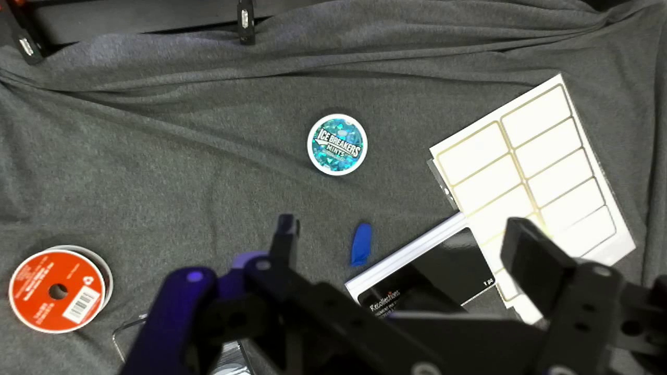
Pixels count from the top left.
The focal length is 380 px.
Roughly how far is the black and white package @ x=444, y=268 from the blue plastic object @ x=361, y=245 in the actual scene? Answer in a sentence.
The distance from the black and white package @ x=444, y=268 to the blue plastic object @ x=361, y=245 is 12 centimeters.
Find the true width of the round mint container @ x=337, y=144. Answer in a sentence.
A gripper closing on the round mint container @ x=337, y=144 needs an opening of about 8 centimeters.
